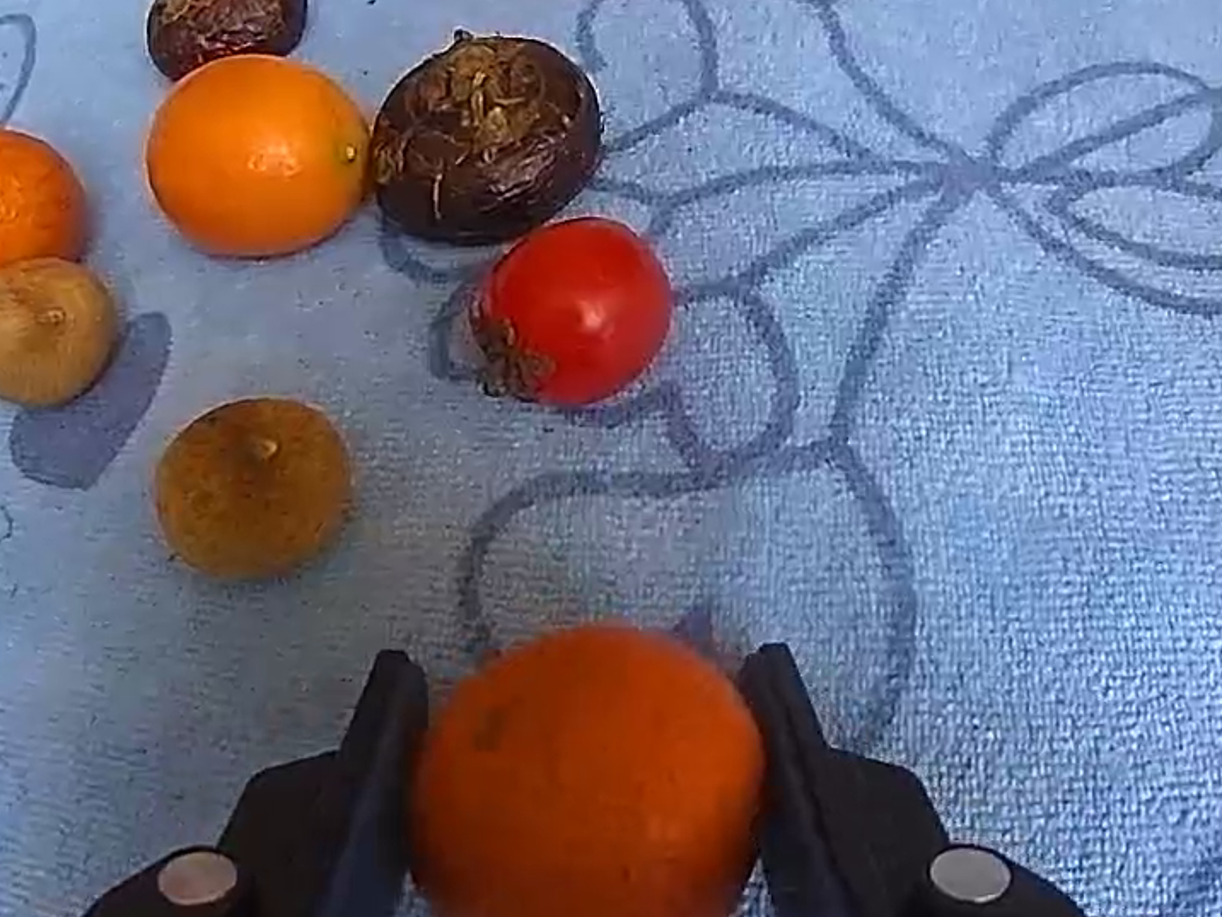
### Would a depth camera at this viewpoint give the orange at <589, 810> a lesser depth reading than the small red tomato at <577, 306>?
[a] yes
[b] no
[a]

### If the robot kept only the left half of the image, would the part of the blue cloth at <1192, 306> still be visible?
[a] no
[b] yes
[a]

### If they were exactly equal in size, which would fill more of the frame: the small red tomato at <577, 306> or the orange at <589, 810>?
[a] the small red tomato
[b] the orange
[b]

